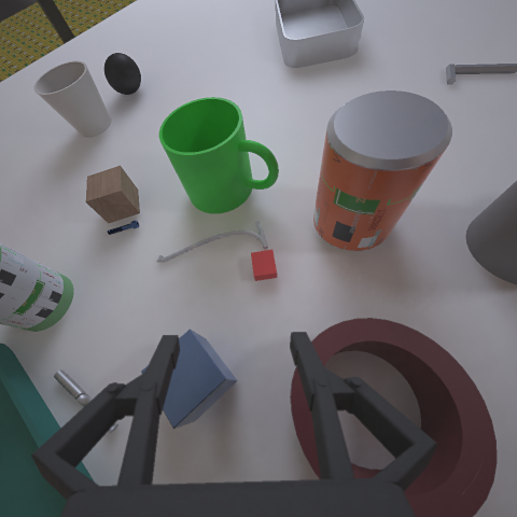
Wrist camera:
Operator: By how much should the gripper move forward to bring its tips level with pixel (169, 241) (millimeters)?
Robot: 155 millimeters from the fingertips.
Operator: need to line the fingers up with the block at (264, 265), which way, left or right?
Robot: That's right.
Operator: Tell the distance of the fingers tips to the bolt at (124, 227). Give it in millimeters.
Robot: I'd put it at 217 millimeters.
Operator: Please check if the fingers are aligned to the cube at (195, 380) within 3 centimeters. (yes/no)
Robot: No.
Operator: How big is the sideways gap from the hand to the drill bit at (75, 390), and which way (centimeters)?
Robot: 13.9 centimeters left, approximately.
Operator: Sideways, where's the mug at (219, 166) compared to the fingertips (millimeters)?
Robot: About 13 millimeters left, I think.
